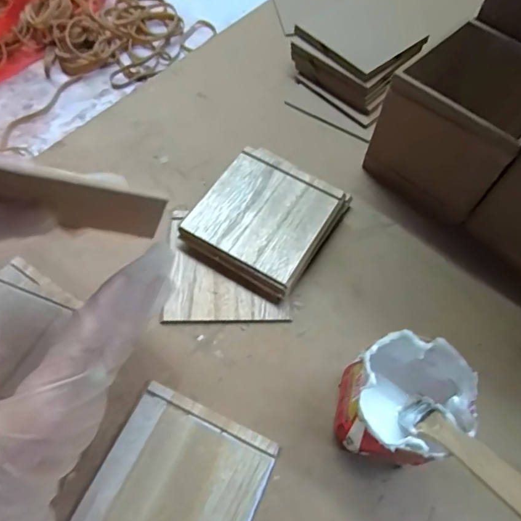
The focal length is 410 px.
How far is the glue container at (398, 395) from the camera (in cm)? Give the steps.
Edge pixels: (337, 397), (476, 397)
True size ≈ 9.2 cm
Apparent size = 476 - 337 = 139 px
Distance = focal length × true size / apparent size = 410 × 9.2 / 139 = 27.1 cm
